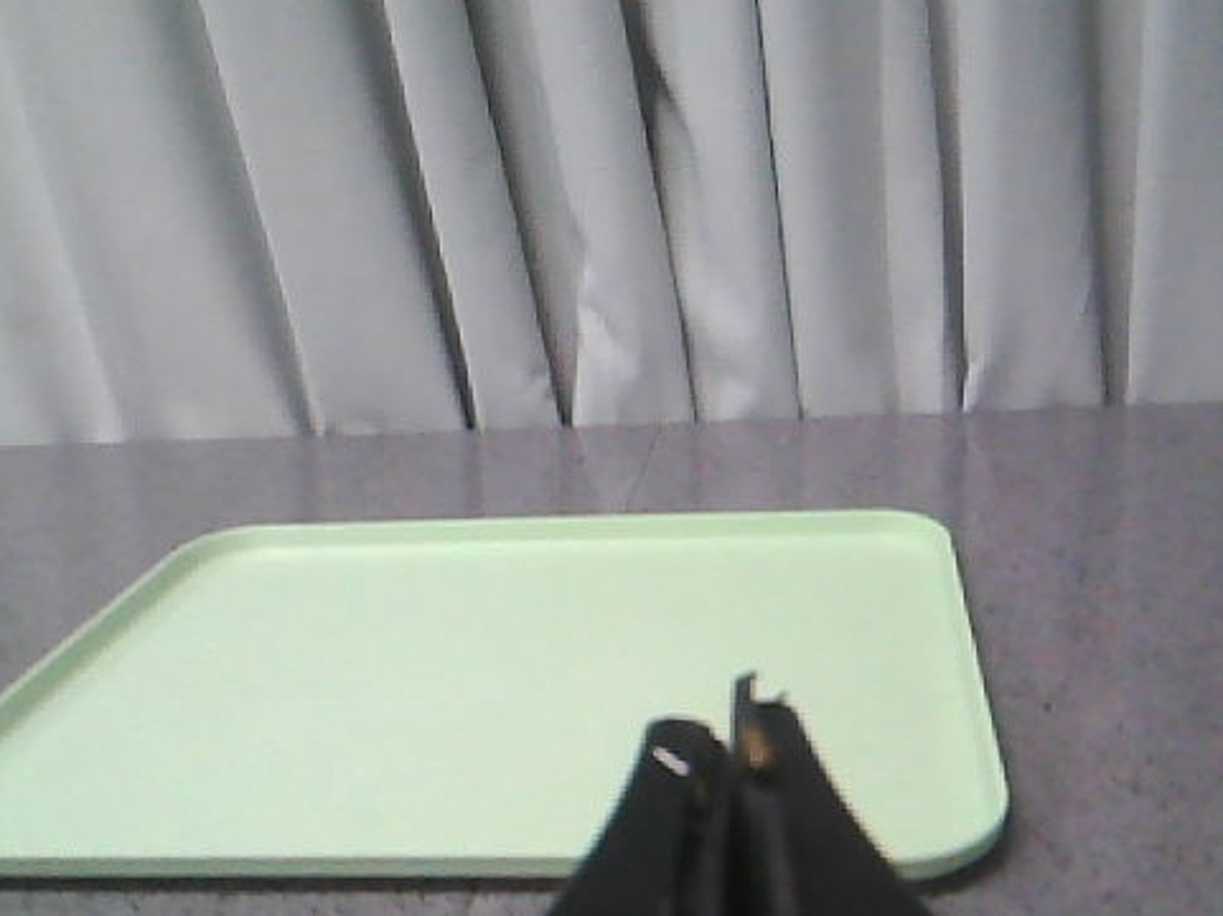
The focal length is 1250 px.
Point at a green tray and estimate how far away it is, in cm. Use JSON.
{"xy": [380, 698], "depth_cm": 48.4}
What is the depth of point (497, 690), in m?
0.482
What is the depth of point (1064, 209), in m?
0.754
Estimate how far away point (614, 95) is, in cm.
75.6
